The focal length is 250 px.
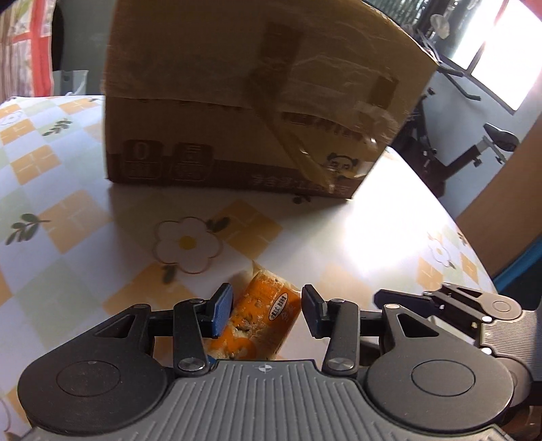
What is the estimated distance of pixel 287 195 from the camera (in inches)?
11.14

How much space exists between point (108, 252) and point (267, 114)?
0.166m

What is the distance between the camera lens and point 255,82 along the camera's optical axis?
0.542 feet

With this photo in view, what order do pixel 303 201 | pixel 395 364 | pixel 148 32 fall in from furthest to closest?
pixel 303 201 → pixel 148 32 → pixel 395 364

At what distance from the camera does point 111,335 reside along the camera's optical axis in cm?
7.3

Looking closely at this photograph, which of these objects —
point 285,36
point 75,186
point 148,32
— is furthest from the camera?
point 75,186

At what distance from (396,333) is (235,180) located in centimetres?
20.6

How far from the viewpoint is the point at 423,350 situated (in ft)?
0.195

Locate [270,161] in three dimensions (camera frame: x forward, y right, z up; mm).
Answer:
(235, 5, 65)

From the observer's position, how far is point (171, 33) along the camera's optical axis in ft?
0.391

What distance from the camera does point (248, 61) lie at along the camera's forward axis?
0.493 ft

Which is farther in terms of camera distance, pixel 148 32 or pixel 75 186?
pixel 75 186

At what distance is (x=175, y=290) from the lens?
0.170 metres

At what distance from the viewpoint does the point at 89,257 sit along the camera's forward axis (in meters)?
0.158

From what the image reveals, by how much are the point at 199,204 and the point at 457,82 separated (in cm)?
183.5

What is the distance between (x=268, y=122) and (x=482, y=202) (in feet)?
3.333

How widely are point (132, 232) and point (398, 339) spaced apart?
0.193m

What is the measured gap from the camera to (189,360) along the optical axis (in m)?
0.063

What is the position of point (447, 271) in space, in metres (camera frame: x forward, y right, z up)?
(0.307, 0.274, -0.062)

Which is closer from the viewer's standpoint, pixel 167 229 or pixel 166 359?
pixel 166 359

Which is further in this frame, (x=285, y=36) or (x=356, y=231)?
(x=356, y=231)

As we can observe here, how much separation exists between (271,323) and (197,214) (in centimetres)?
12.6

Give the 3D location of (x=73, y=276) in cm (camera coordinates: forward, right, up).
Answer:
(14.3, -13.9, -3.3)
